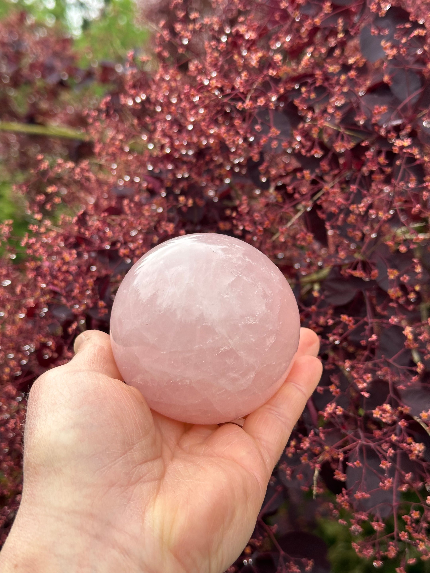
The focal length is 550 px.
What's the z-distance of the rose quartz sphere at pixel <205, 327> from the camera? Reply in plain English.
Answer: Measured from the camera, the rose quartz sphere at pixel <205, 327> is 23.4cm away.
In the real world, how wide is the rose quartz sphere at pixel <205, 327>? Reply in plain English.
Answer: The rose quartz sphere at pixel <205, 327> has a width of 8.4cm.
